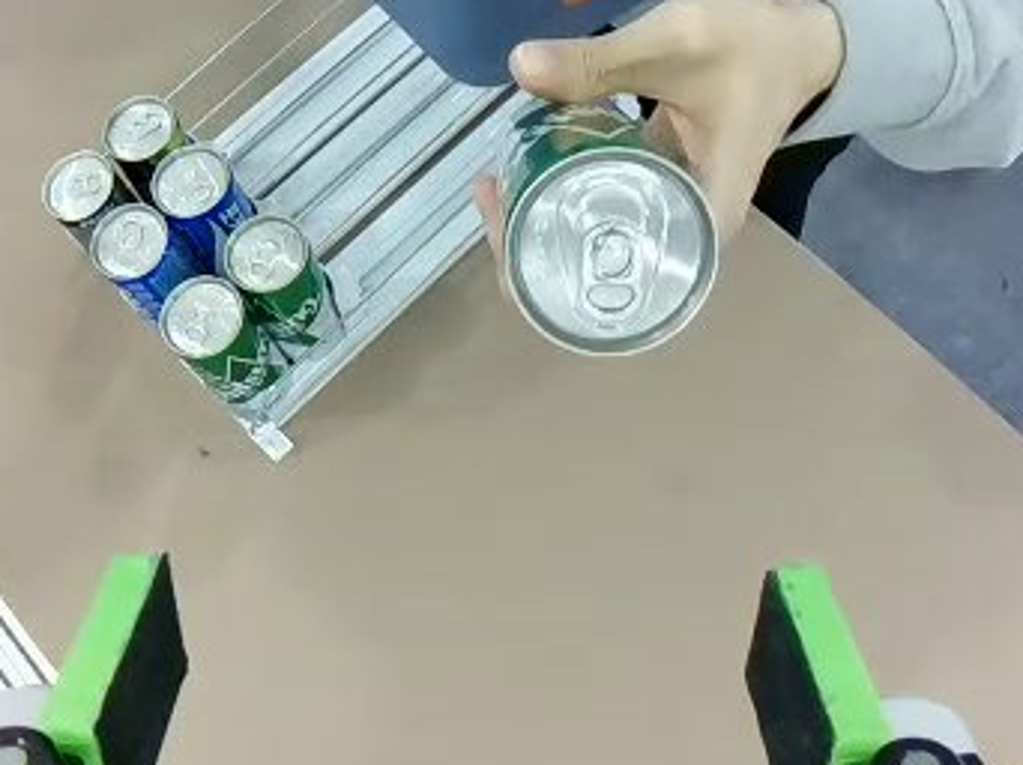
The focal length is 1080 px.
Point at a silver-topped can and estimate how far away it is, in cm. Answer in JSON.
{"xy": [273, 261], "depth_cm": 63.9}
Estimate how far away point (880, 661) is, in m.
0.645
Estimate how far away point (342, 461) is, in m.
0.732
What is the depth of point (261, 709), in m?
0.674
